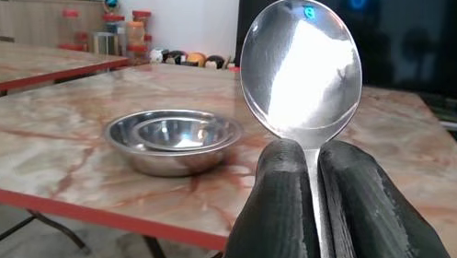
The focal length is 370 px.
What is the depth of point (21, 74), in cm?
96.6
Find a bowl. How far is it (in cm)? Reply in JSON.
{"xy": [147, 159], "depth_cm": 42.6}
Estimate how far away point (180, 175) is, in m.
0.457
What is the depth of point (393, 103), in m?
0.968
